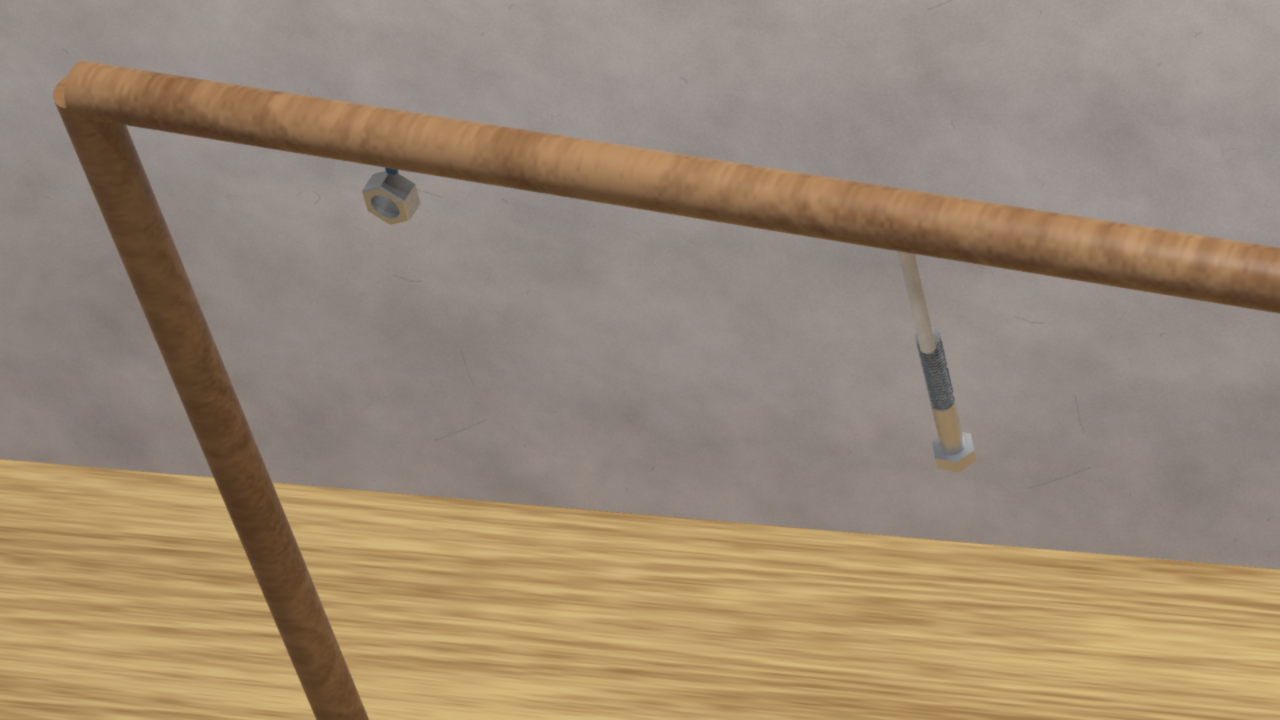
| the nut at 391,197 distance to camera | 3 ft |
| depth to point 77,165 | 5 ft |
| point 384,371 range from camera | 5 ft |
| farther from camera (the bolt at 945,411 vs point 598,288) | Point 598,288 |
